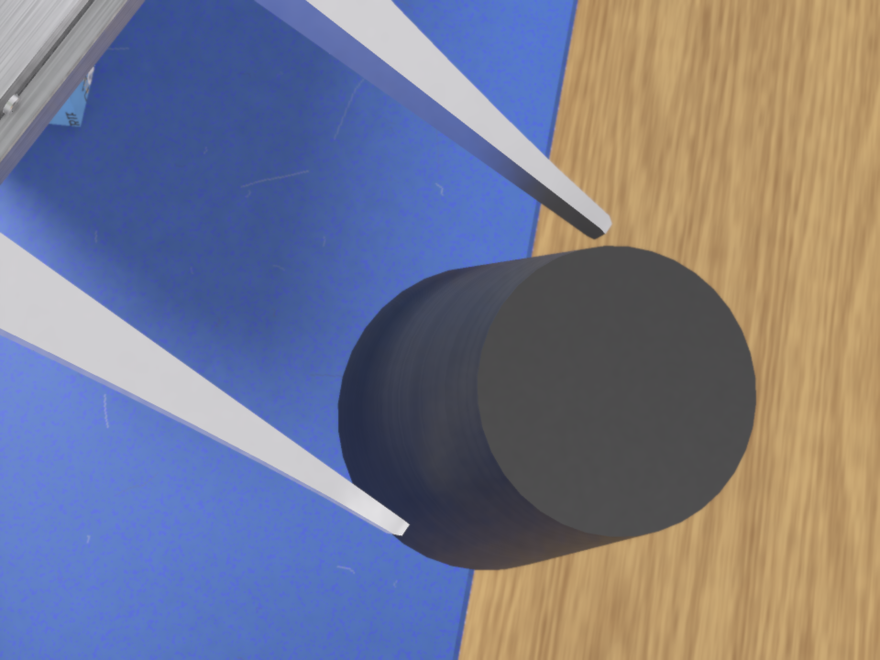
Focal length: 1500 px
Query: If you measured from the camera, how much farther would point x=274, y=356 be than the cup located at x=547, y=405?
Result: 29.7 centimetres
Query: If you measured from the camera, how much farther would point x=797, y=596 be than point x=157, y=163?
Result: 89.9 centimetres
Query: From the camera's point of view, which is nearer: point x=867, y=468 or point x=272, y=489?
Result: point x=272, y=489
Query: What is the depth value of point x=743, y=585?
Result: 152.8 centimetres
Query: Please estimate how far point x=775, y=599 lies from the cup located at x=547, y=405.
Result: 129.6 centimetres
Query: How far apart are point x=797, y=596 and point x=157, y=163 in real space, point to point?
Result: 107.6 centimetres
